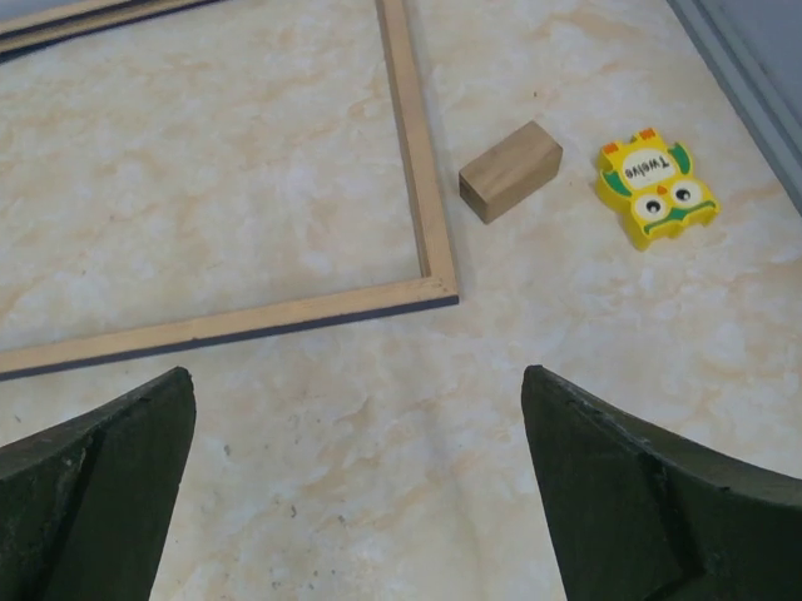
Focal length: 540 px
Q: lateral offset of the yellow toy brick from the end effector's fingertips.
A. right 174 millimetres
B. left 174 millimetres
A
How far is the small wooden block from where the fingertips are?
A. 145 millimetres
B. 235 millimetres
B
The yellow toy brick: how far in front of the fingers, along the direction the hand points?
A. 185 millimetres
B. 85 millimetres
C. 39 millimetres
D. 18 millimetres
A
